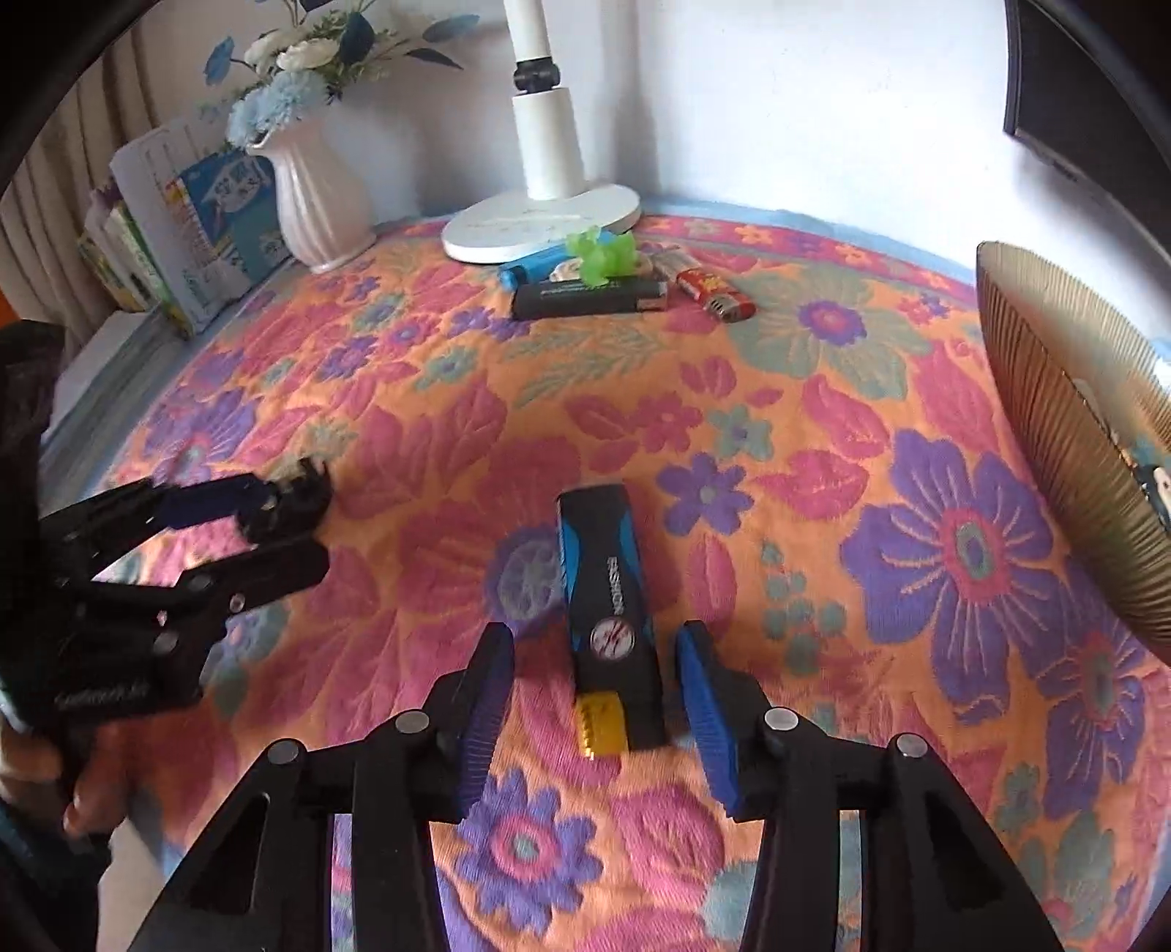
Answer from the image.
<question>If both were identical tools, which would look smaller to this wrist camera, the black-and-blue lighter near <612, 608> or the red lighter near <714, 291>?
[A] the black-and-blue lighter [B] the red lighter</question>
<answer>[B] the red lighter</answer>
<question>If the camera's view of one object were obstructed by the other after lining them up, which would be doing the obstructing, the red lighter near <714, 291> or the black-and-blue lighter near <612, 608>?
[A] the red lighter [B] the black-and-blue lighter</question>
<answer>[B] the black-and-blue lighter</answer>
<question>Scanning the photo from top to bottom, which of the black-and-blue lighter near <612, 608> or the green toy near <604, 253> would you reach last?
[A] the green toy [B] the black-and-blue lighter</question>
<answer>[B] the black-and-blue lighter</answer>
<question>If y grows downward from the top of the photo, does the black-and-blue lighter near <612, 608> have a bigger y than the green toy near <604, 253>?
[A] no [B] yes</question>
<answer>[B] yes</answer>
